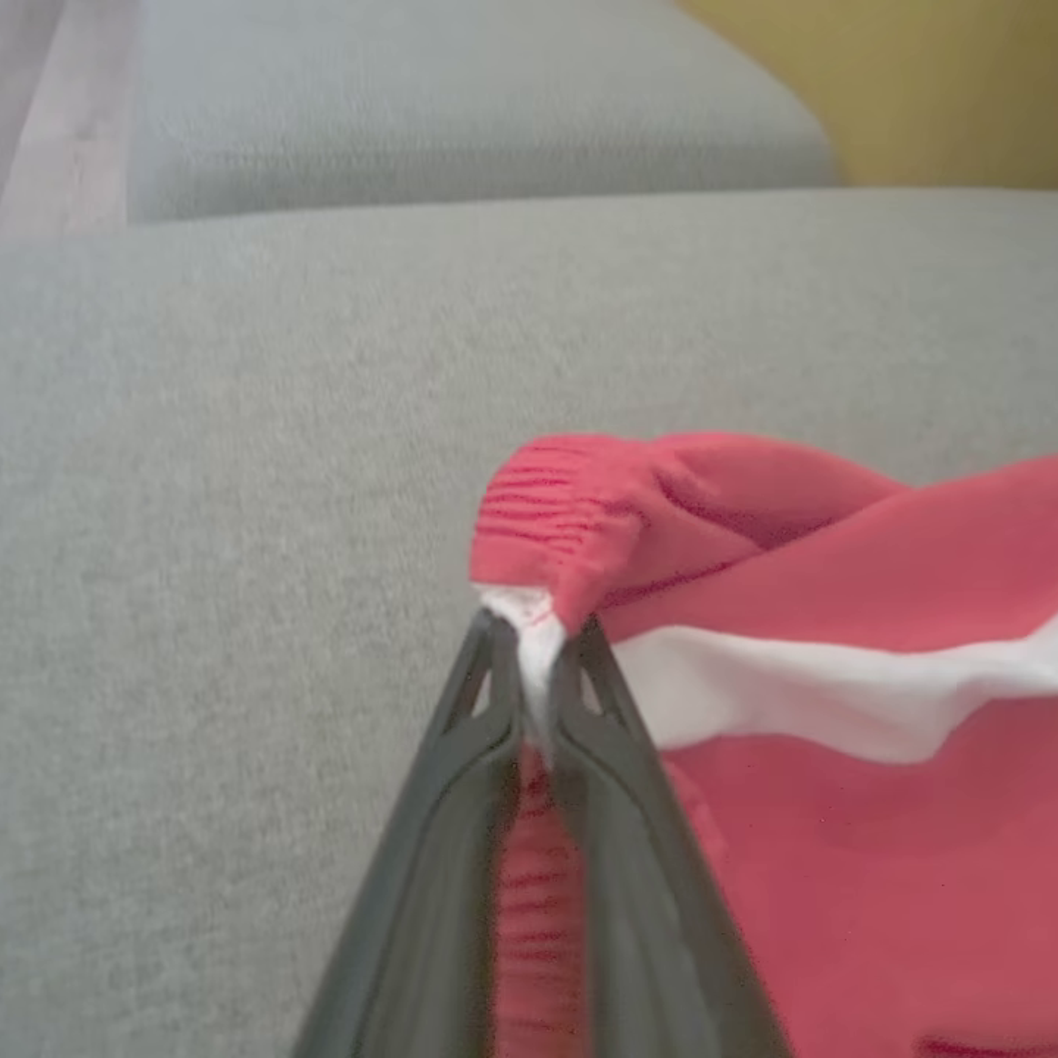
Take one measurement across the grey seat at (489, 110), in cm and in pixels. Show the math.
True size ≈ 52.8 cm
Opposite edges: (135, 110), (804, 110)
Size in the image = 804 - 135 = 669 px
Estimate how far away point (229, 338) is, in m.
0.249
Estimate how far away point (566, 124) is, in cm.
50.7
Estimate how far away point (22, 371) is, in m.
0.231
